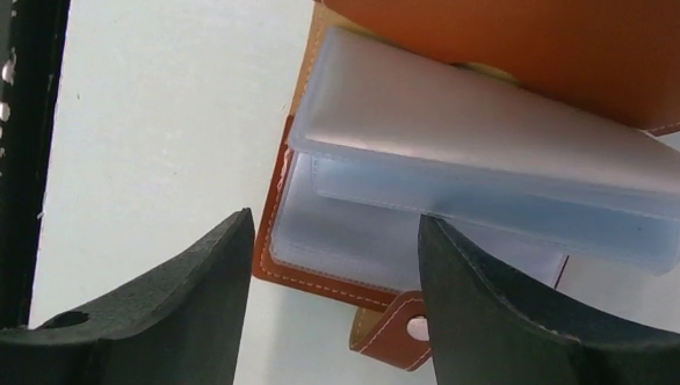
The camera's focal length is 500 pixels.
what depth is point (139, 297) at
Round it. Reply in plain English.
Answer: 9 centimetres.
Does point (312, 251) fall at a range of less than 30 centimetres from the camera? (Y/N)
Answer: Y
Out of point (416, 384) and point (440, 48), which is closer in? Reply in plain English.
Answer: Point (440, 48), by the look of it.
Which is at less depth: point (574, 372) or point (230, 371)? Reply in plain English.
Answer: Point (574, 372) is closer.
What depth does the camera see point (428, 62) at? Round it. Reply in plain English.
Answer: Close to 13 centimetres.
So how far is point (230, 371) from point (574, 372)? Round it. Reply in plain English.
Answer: ~9 centimetres
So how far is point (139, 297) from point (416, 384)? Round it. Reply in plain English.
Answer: About 14 centimetres.
